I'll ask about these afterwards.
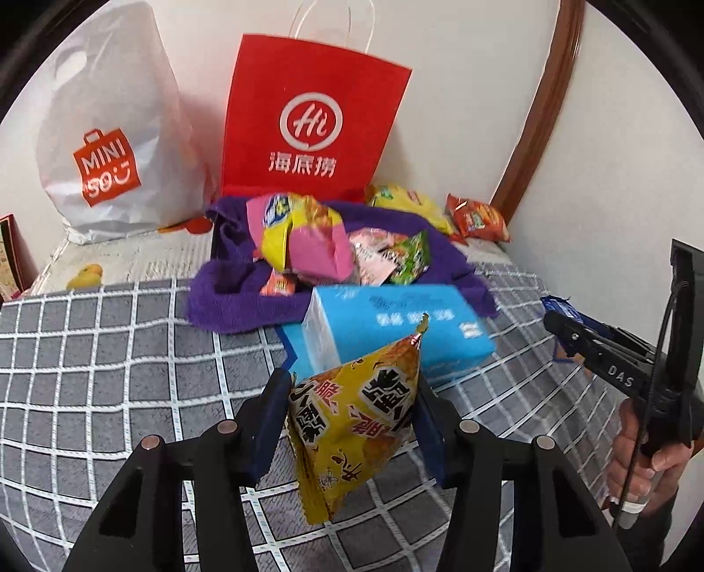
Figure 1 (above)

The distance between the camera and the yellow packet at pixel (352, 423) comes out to 8.9 cm.
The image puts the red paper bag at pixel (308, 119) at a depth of 29.2 cm.
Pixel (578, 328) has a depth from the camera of 15.2 cm.
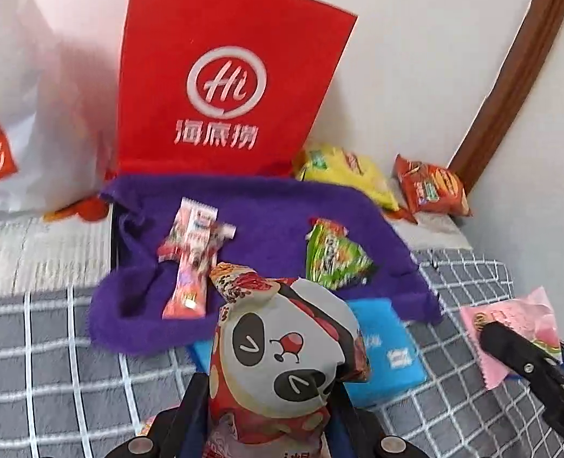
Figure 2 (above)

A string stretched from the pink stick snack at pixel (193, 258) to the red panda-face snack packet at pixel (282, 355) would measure 21.1 cm.
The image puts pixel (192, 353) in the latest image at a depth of 25.3 cm.
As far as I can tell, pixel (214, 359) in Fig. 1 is 20.3 cm from the camera.
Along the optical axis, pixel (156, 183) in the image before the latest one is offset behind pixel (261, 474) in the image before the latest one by 17.9 cm.
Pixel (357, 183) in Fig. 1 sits 38.4 cm from the camera.
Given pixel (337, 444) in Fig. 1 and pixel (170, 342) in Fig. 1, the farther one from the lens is pixel (170, 342) in Fig. 1.
